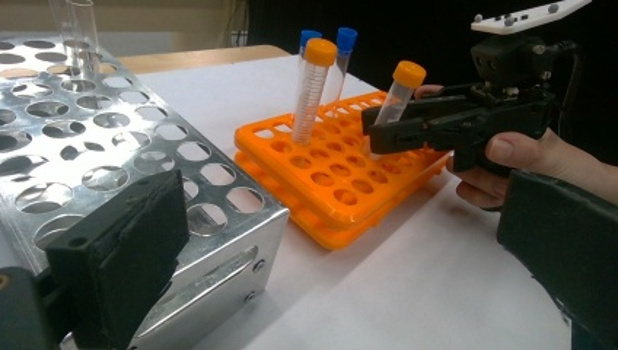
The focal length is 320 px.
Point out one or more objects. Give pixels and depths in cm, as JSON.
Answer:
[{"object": "leaning tube", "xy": [400, 95], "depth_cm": 23.1}]

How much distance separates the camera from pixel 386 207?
0.26 metres

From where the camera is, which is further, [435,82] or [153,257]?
[435,82]

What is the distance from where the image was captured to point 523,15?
8.95 inches

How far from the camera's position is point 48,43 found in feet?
0.78

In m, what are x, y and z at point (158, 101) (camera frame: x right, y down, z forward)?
(-0.101, -0.050, 0.213)

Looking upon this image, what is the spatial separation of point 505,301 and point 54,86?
0.35 meters

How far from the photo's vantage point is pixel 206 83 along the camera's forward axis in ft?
1.36

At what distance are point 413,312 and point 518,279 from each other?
0.393 ft

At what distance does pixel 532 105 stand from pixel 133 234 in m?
0.26

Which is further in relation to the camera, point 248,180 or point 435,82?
point 435,82

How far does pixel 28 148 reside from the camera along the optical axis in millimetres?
148

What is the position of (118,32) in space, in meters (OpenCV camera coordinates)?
(-0.928, -0.696, 1.534)

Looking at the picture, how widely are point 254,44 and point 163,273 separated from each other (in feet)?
5.05

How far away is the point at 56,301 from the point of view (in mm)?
53

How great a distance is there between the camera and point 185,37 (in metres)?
1.64

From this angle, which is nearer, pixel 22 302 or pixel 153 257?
pixel 22 302

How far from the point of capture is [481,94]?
0.26m
